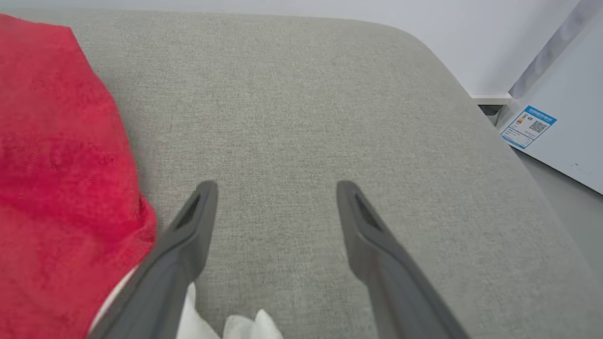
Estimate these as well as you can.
### Using depth, how far is the spot at x=507, y=123 from the spot at x=302, y=111?
a: 406mm
b: 752mm
b: 752mm

### I need to know if the spot at x=218, y=158 is closer than 500mm to the camera.
a: No
b: Yes
b: Yes

### Guess how far the spot at x=557, y=204 is from the lens.
a: 406mm
b: 750mm
b: 750mm

### Range to the spot at x=302, y=111?
a: 271mm
b: 123mm
c: 1313mm
d: 597mm
a: 271mm

### Depth reading at the spot at x=560, y=227?
a: 628mm
b: 977mm
c: 404mm
d: 260mm
d: 260mm

